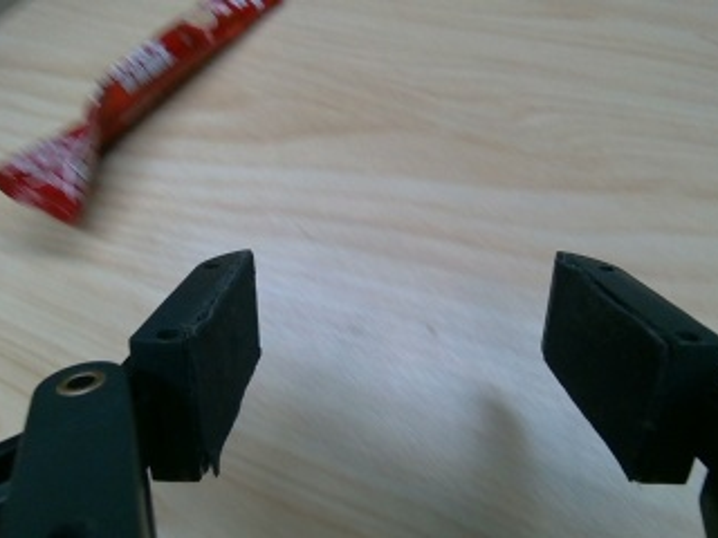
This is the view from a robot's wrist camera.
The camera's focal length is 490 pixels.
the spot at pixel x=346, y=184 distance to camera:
16 centimetres
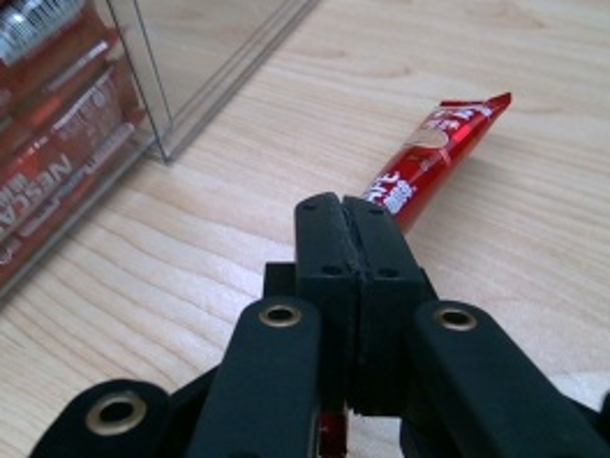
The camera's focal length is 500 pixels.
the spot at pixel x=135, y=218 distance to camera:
18 centimetres
